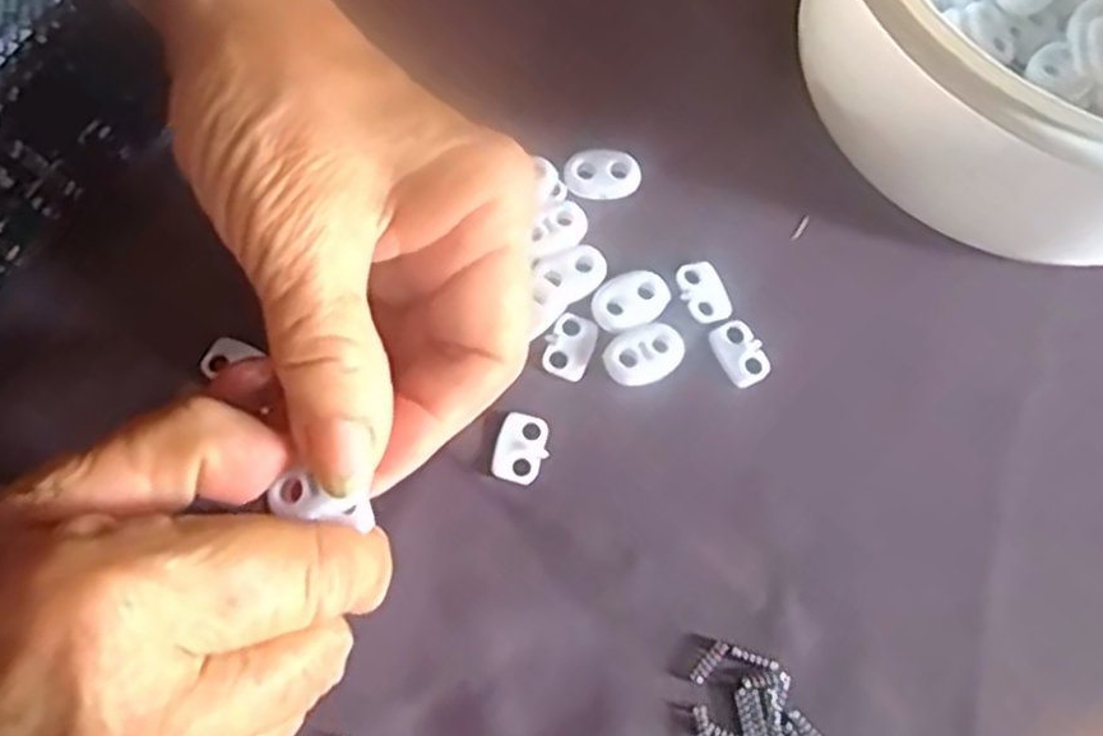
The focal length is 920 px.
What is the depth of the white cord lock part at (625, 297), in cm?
25.9
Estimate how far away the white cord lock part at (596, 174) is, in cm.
27.5
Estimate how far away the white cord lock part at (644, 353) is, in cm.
25.4
